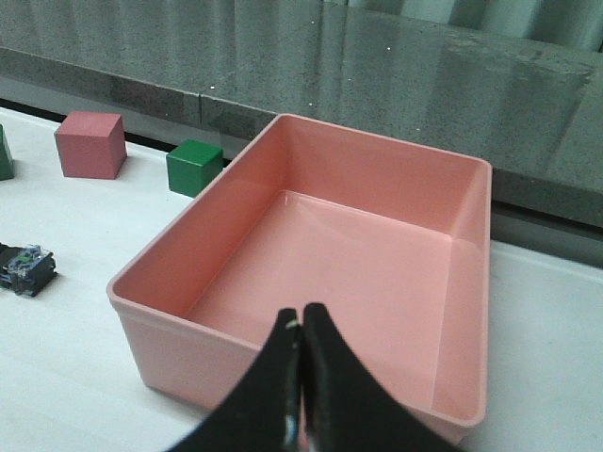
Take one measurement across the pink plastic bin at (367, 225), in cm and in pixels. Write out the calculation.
Real span: about 24.6 cm
Opposite edges: (147, 246), (486, 294)
Span in pixels = sqrt((486 - 147)^2 + (294 - 246)^2) = 342 px
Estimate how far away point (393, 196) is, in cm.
54.2
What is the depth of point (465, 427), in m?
0.248
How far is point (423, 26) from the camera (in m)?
0.942
